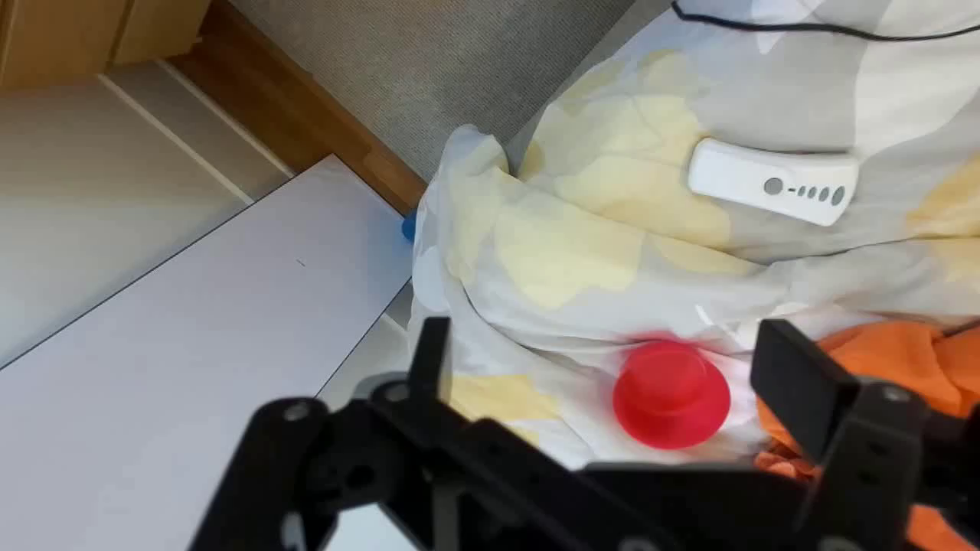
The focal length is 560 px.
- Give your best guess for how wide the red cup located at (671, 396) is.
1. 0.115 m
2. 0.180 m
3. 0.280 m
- 1.
